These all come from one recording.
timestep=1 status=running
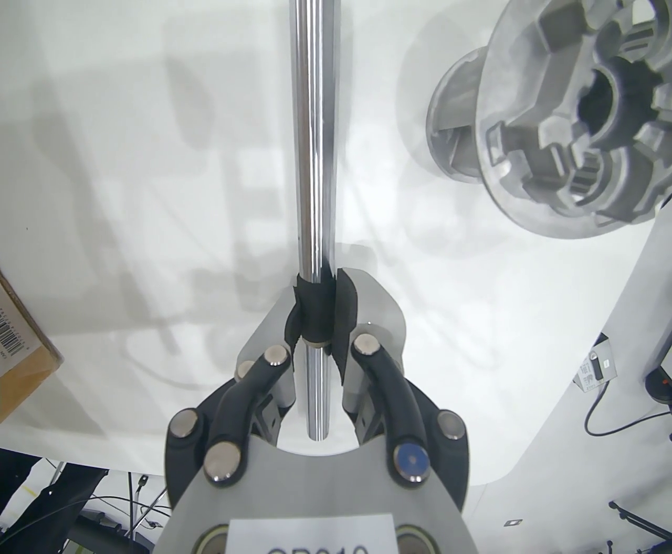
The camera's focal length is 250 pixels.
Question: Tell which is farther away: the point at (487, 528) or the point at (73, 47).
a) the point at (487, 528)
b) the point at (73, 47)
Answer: a) the point at (487, 528)

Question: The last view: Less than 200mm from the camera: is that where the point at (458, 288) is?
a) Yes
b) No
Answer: a) Yes

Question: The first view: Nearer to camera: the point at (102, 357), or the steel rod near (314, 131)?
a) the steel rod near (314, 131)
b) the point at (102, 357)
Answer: a) the steel rod near (314, 131)

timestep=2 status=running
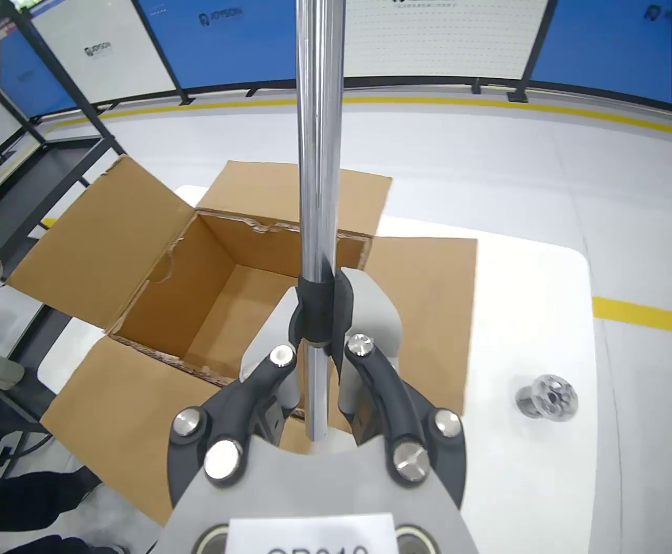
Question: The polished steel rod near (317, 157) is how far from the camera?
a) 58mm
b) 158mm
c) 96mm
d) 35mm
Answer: c) 96mm

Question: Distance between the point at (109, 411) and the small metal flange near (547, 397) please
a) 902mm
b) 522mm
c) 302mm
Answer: b) 522mm

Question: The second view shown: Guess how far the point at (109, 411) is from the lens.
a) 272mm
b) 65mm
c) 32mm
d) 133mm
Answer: a) 272mm

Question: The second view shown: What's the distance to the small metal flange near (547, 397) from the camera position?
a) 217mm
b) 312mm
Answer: b) 312mm

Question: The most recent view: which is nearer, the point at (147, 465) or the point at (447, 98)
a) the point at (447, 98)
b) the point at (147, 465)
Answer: b) the point at (147, 465)

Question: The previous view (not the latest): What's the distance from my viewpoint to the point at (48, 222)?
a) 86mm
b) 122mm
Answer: b) 122mm

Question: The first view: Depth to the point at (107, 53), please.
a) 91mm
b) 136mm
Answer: a) 91mm

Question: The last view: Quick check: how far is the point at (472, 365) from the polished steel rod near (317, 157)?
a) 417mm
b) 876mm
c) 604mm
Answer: a) 417mm

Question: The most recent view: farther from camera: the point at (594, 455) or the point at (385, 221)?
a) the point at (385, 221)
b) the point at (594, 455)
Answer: a) the point at (385, 221)

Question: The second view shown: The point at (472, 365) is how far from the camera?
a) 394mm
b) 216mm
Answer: a) 394mm

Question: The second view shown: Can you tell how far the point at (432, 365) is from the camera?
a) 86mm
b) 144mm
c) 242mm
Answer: c) 242mm

